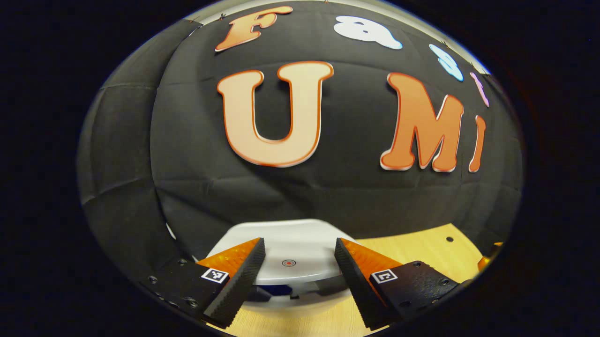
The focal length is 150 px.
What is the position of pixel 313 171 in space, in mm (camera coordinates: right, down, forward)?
(38, 3, 418)

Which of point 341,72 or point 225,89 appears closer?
point 341,72

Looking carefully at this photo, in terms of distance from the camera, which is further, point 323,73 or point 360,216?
point 360,216

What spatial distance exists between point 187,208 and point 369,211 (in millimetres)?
692

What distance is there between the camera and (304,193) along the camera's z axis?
1.493 feet

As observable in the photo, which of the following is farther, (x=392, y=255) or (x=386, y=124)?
(x=392, y=255)

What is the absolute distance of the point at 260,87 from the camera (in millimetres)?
343

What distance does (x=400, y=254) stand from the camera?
1.394 feet

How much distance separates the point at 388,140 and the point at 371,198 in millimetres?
217

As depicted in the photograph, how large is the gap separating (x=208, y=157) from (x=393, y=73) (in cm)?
64.8

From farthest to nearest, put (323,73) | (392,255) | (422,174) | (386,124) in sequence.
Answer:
1. (392,255)
2. (422,174)
3. (386,124)
4. (323,73)

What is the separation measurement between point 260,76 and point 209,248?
808 millimetres

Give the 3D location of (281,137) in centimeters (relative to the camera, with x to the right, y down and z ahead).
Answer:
(-5.0, -10.1, 39.2)

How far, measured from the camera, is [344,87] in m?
0.315

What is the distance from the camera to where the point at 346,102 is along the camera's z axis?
12.97 inches

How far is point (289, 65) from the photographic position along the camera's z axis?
0.966ft

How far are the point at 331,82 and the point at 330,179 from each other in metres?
0.304

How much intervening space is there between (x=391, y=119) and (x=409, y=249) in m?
0.617

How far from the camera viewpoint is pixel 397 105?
0.305 metres

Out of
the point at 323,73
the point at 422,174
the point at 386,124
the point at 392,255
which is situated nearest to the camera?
the point at 323,73

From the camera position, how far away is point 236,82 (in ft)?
1.110

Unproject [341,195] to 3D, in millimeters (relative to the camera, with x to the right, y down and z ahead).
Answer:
(129, 91, 441)

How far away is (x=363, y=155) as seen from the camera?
1.247 feet
